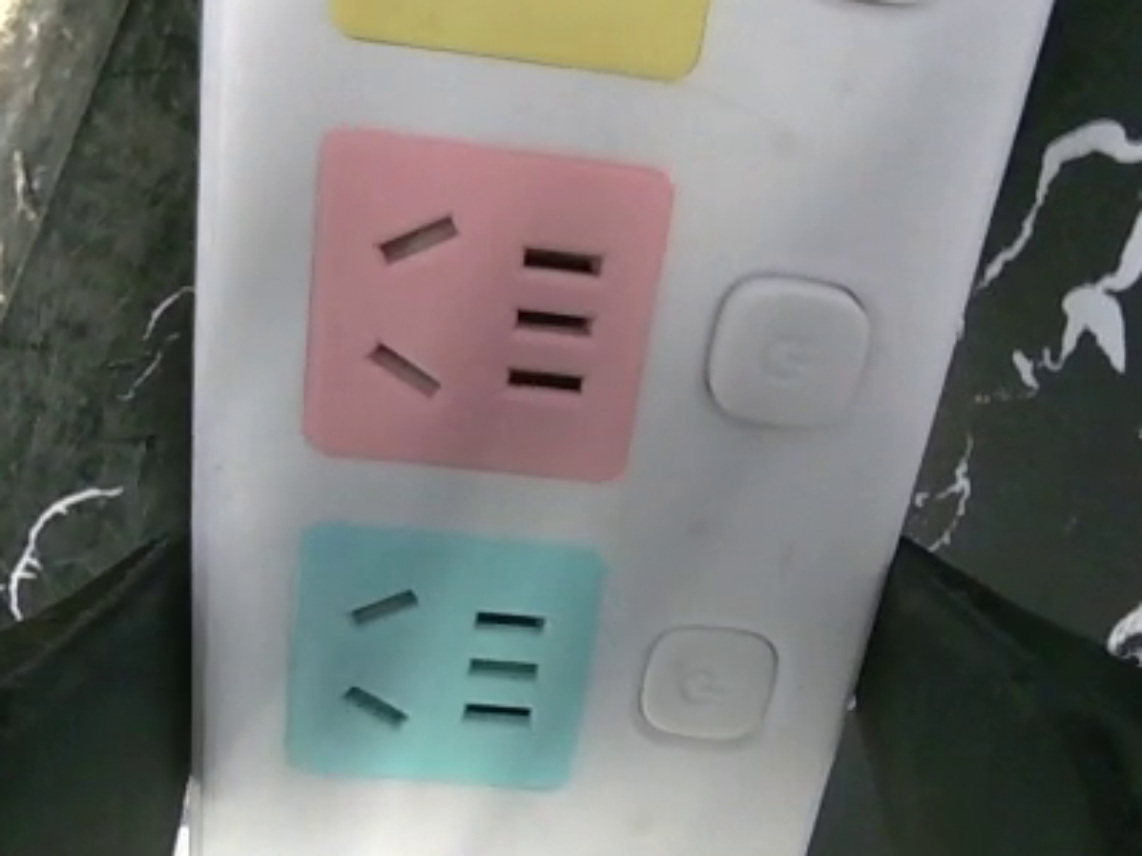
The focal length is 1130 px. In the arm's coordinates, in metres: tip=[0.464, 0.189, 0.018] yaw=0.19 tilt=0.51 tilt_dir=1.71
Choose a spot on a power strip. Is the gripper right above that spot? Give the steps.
Power strip: at (625, 18)
Spot straight below the gripper: (530, 547)
Error right in the image ≈ 0.008 m
Error up in the image ≈ 0.068 m
Image right, in the arm's axes = (cos(yaw), sin(yaw)) = (cos(0.19), sin(0.19)) = (0.982, 0.189)
Image up, in the arm's axes = (-sin(yaw), cos(yaw)) = (-0.189, 0.982)
Move = error right × image right + error up × image up = 0.008 × (0.982, 0.189) + 0.068 × (-0.189, 0.982) = (-0.005, 0.068) m
Target = tip + move = (0.464, 0.189) + (-0.005, 0.068) = (0.459, 0.257) m
Length of the move = √((-0.005)² + 0.068²) = 0.068 m
Lined up (within 0.02 m)? 0.068 ≥ 0.02, so no
